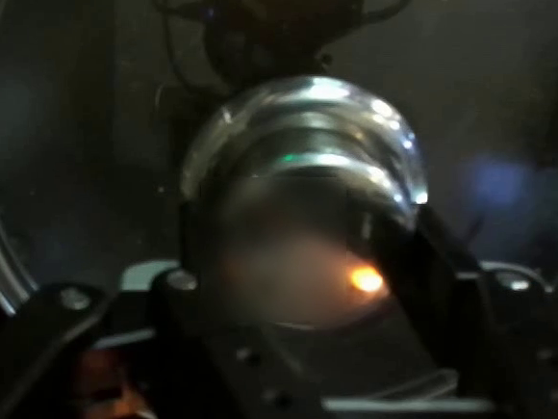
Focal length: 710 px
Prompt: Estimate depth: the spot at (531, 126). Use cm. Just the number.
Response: 19.8

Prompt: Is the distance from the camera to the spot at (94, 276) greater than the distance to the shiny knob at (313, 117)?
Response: yes

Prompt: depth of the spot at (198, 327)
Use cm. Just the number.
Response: 10.7

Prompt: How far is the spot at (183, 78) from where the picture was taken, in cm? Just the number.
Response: 18.5

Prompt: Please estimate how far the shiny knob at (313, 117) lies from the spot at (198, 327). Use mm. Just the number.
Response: 70

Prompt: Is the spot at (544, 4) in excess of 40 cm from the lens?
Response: no

